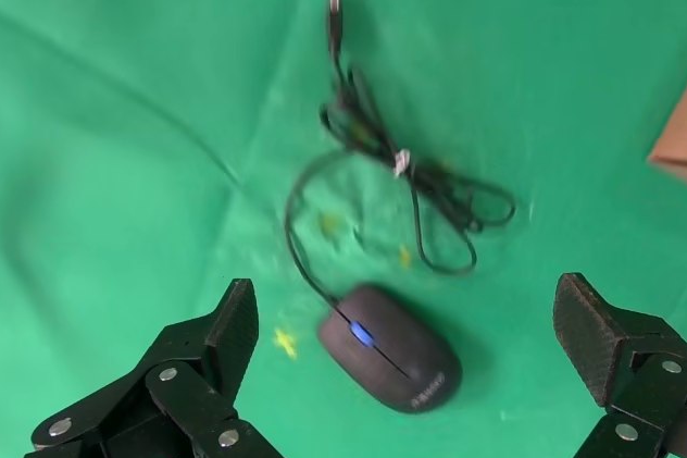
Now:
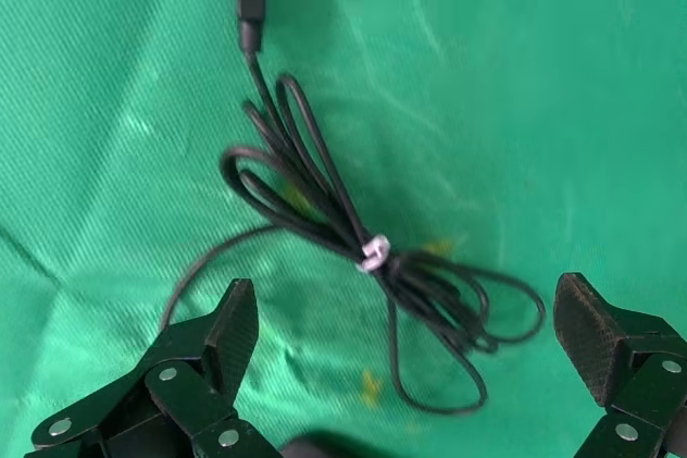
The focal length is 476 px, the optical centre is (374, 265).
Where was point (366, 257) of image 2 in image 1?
[399, 167]
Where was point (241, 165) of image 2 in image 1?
[330, 116]
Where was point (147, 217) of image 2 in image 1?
[281, 145]
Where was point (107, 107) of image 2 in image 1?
[263, 86]
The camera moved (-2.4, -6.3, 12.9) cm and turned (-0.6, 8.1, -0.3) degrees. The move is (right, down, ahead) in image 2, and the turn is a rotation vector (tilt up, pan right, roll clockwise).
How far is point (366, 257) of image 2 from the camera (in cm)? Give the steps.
Match in image 1: (399, 167)
Lens distortion: small
Corrected for the turn = (399, 167) rotated by (0.6, -8.1, 0.3) degrees = (332, 161)
Parallax in y = 161 - 257 = -96 px
Pixels from centre = 161 - 265 = -104 px
Depth = (focal length * move down - pixels from centre * move ahead) / parallax = (476 * (-6.3) - (-104) * 12.9) / (-96) = (-2998.8 - (-1341.6)) / (-96) = -1657.2 / (-96) = 17.3 cm
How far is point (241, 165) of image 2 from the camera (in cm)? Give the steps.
Match in image 1: (330, 116)
Lens distortion: small
Corrected for the turn = (330, 116) rotated by (0.6, -8.1, 0.3) degrees = (261, 107)
Parallax in y = 107 - 165 = -58 px
Pixels from centre = 107 - 265 = -158 px
Depth = (focal length * move down - pixels from centre * move ahead) / parallax = (476 * (-6.3) - (-158) * 12.9) / (-58) = (-2998.8 - (-2038.2)) / (-58) = -960.6 / (-58) = 16.6 cm
